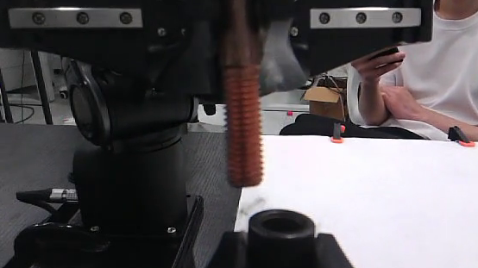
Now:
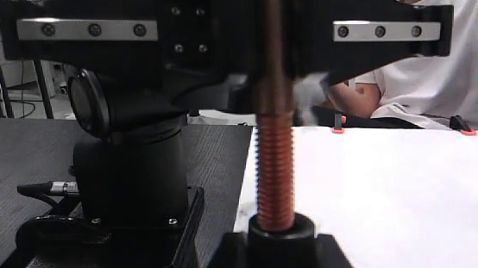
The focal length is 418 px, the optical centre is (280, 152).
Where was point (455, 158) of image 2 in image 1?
[453, 168]
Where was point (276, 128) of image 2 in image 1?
moved
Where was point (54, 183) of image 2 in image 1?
[54, 190]
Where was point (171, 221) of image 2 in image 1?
[170, 229]
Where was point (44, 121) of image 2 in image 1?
[43, 126]
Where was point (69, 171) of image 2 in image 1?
[68, 178]
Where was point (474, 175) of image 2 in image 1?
[472, 186]
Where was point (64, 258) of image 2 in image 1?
[62, 266]
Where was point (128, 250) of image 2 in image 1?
[126, 258]
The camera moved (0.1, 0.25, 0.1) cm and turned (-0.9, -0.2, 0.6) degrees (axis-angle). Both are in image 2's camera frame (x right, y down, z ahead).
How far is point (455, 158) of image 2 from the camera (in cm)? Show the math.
Same point in image 1: (453, 168)
Lens distortion: small
Corrected for the turn = (453, 168) rotated by (0.9, 0.2, -0.6) degrees = (455, 160)
Disparity in y = 160 − 158 = 2 px, too small to triangulate
Depth by eye ≈ 55.9 cm
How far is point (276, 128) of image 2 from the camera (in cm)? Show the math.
Same point in image 1: it moved, so can't triangulate
Depth by eye ≈ 10.0 cm
